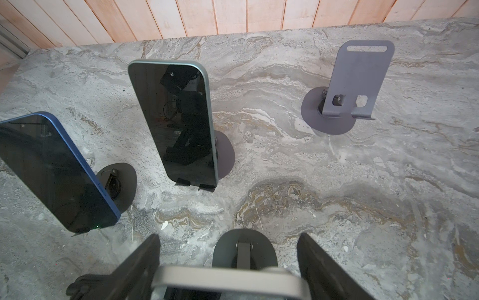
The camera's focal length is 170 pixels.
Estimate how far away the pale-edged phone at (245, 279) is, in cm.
7.2
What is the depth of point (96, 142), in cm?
31.3
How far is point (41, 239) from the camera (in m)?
0.26
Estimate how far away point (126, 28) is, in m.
0.40
